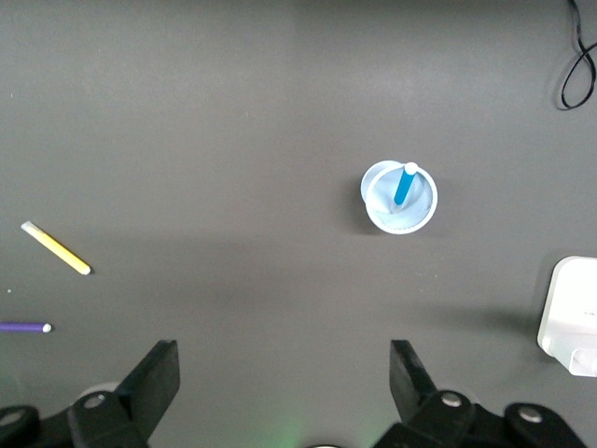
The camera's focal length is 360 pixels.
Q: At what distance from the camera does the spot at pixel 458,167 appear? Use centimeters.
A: 53.5 centimeters
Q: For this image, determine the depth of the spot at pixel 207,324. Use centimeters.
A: 62.9 centimeters
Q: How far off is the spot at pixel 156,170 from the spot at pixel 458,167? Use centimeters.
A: 46.6 centimeters
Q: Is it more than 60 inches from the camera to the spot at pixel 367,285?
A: no
